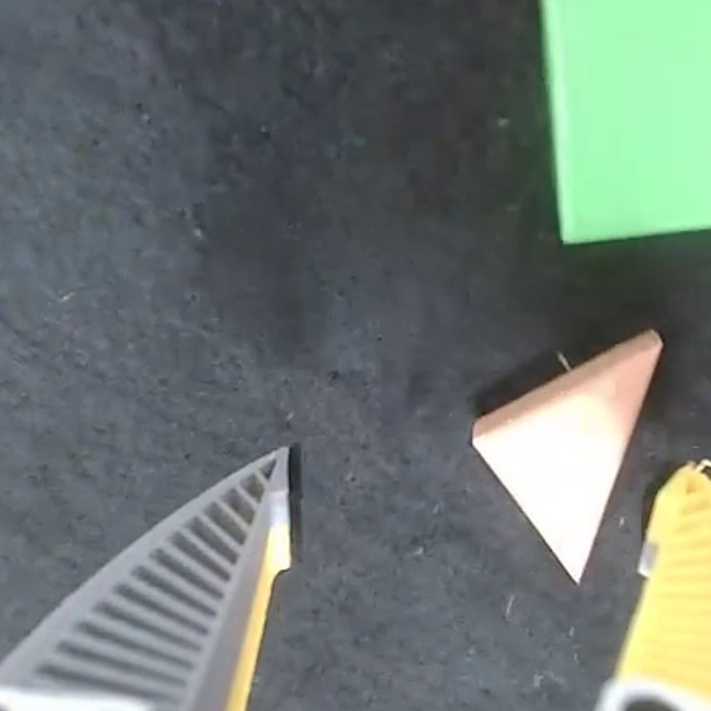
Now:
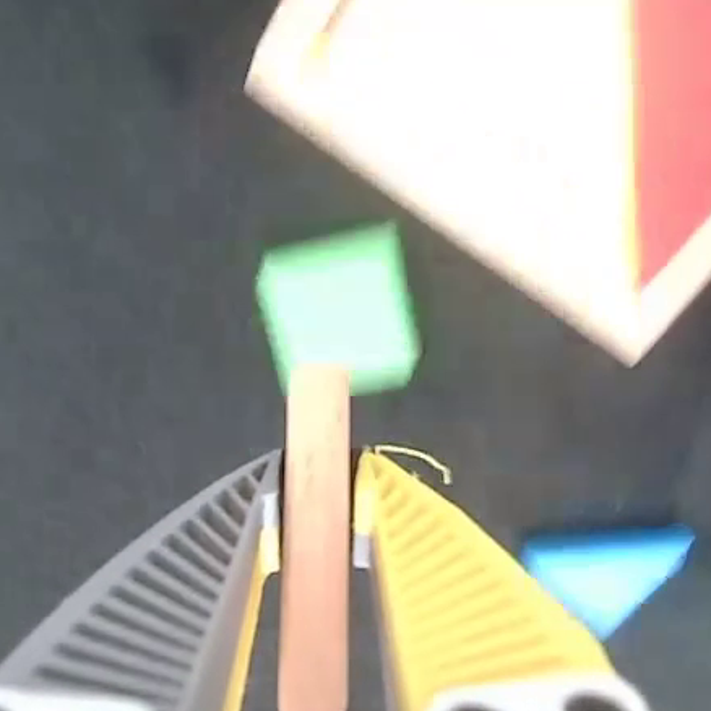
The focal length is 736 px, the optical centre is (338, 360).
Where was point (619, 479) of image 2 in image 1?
out of view
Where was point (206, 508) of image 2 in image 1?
on the gripper
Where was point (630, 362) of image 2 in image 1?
out of view
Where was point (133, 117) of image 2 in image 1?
out of view
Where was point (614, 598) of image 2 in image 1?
out of view
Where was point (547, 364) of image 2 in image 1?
out of view
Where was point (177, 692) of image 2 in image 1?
on the gripper
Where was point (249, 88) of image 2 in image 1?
out of view
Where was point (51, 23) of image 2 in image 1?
out of view
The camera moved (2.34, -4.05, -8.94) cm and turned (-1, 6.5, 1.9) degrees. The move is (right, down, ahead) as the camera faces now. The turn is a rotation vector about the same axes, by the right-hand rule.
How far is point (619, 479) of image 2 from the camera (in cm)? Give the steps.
Match in image 1: out of view, so can't triangulate
Estimated depth ≈ 21.1 cm
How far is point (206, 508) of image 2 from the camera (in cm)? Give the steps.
Match in image 1: it moves with the camera, so can't triangulate
Estimated depth ≈ 10.8 cm
